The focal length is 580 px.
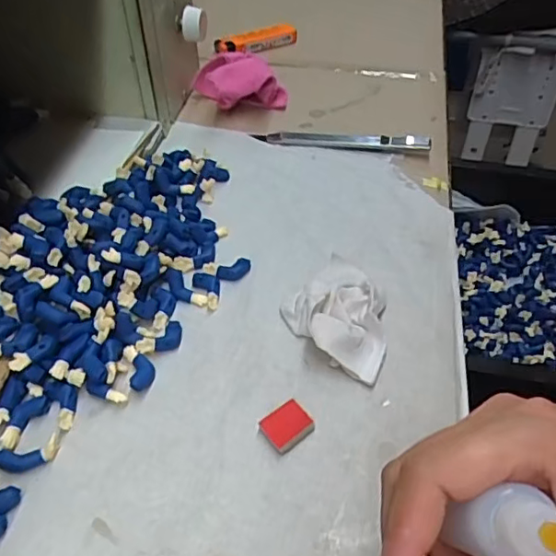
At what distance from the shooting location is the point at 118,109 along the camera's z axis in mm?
436

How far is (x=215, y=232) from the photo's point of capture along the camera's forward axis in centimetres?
37.8

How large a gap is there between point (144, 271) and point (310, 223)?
0.118 meters

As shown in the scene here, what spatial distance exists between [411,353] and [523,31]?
38.50 inches

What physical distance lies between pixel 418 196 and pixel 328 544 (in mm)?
243

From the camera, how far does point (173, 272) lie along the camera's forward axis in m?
0.346

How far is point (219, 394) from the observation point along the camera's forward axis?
298 millimetres

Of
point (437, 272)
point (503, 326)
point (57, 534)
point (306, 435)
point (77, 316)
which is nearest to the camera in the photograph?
point (57, 534)

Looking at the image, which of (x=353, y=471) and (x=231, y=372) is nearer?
(x=353, y=471)

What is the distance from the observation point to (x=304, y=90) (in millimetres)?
575

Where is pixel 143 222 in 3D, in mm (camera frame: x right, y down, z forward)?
(-82, -34, 353)

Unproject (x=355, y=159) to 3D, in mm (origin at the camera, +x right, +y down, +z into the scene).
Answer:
(58, -88, 435)

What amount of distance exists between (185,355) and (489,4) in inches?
38.84

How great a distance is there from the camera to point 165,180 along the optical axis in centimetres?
39.1

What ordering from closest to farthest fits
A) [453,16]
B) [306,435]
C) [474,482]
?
[474,482] → [306,435] → [453,16]

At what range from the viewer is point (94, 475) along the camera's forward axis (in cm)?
26.9

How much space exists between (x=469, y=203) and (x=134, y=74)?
425mm

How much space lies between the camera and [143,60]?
0.409 metres

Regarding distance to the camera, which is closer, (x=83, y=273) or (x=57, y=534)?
(x=57, y=534)

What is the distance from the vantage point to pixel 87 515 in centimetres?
25.5

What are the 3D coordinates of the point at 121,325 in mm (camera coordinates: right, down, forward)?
(-84, 25, 312)

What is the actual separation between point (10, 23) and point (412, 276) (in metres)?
0.326

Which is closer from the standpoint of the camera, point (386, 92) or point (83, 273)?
point (83, 273)
